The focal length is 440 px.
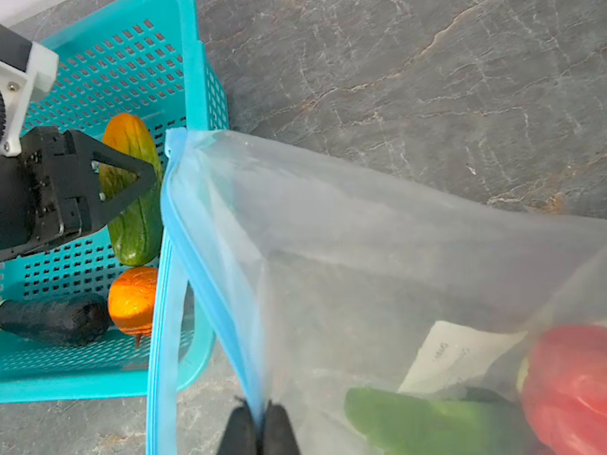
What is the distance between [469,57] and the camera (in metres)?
0.32

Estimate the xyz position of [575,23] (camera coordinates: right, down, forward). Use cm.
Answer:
(17.5, -12.6, 29.7)

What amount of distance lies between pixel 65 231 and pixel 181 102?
0.19 m

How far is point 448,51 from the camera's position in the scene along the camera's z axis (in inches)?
12.74

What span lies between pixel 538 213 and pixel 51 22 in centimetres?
56.6

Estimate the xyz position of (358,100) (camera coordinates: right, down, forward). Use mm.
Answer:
(41, -94, 344)

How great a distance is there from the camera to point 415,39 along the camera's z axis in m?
0.33

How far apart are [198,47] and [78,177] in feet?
0.36

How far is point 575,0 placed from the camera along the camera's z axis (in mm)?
299

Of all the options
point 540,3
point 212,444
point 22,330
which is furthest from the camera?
point 22,330

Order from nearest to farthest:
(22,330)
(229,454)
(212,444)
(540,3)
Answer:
(229,454)
(540,3)
(212,444)
(22,330)

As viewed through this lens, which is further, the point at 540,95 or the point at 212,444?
the point at 212,444

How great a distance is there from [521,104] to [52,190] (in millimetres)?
303

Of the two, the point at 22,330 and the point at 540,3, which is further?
the point at 22,330

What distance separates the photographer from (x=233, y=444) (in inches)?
3.24

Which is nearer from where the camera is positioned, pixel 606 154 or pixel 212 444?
pixel 606 154

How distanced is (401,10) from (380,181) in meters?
0.13

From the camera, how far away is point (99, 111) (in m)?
0.41

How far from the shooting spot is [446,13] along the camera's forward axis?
328 millimetres

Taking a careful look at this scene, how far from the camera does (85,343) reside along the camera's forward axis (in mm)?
374

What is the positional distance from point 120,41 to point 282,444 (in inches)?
13.44

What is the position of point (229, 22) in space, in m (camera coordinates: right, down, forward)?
(-0.071, -0.185, 0.401)

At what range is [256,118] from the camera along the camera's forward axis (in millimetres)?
376
